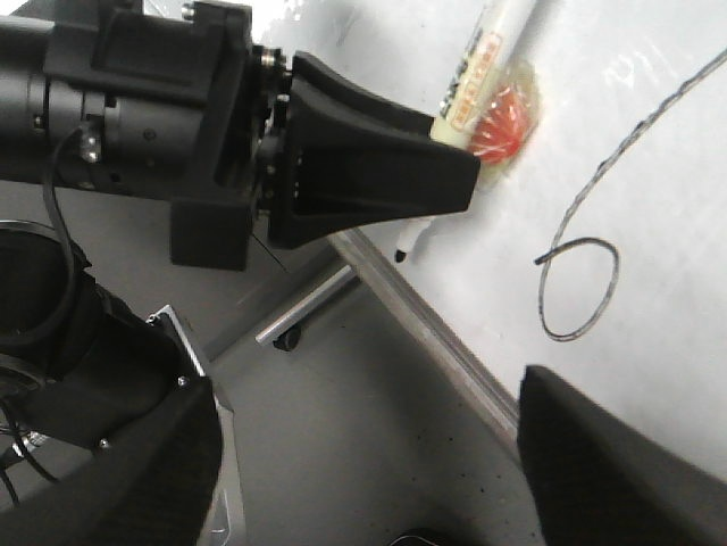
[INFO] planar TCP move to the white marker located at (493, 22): Right 1.8 in, up 3.2 in.
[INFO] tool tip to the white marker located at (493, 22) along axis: 4.4 in.
